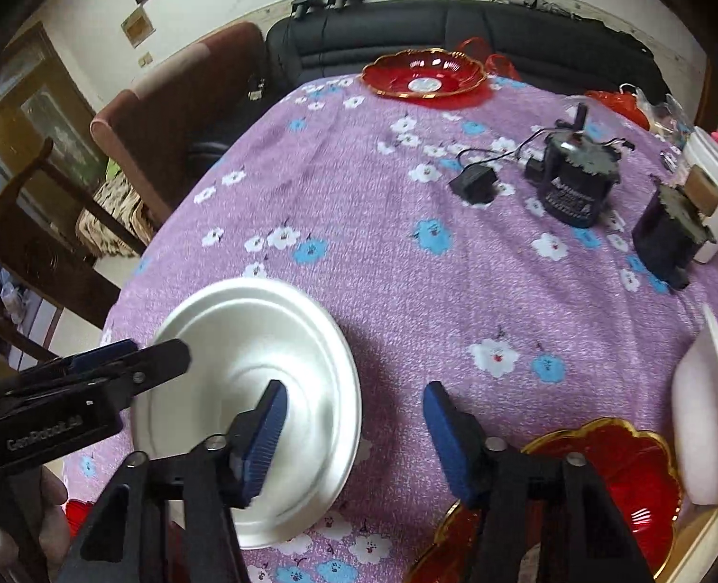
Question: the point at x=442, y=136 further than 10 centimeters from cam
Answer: Yes

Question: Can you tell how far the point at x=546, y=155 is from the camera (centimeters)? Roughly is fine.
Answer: 17 centimeters

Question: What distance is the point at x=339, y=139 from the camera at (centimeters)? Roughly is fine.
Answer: 27 centimeters

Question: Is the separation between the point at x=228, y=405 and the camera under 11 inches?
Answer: Yes

